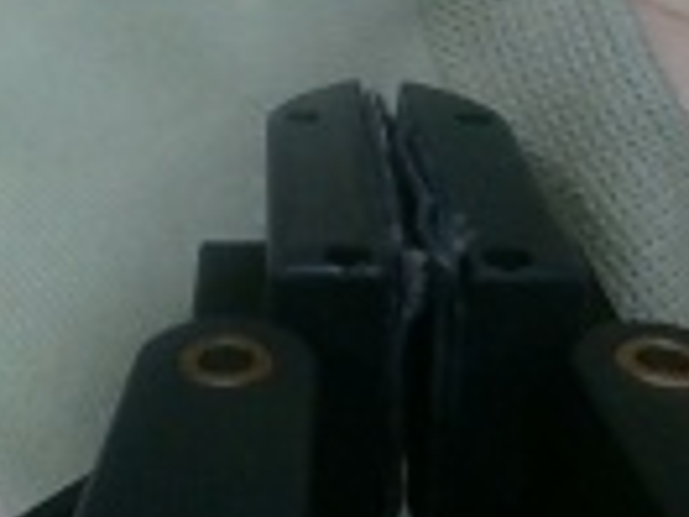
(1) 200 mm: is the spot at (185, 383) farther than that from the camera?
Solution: no
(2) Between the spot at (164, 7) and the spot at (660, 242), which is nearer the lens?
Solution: spot at (660, 242)
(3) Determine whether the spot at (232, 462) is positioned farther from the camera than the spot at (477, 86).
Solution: no
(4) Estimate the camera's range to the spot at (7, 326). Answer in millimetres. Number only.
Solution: 102
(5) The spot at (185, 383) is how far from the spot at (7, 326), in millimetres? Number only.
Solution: 38
